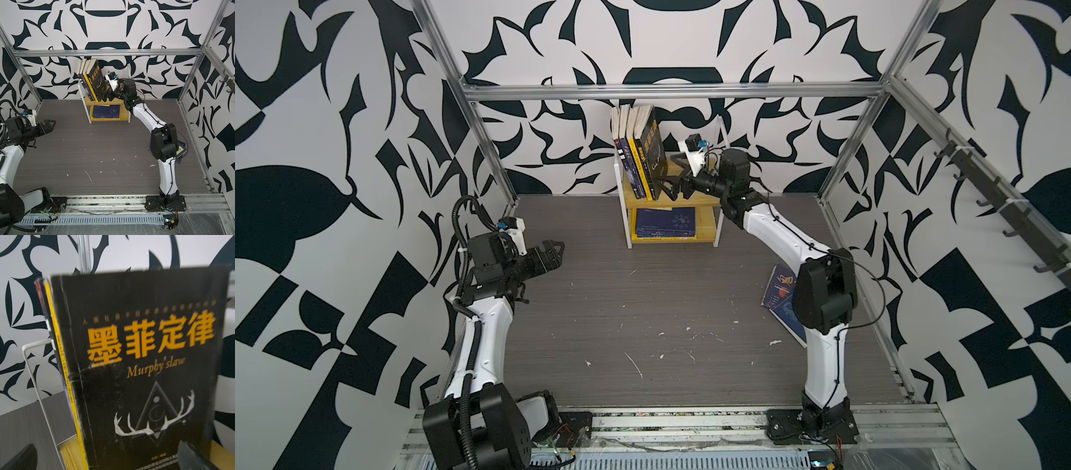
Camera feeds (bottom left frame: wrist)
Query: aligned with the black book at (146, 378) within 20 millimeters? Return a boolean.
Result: False
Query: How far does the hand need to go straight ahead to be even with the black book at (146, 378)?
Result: Approximately 49 millimeters
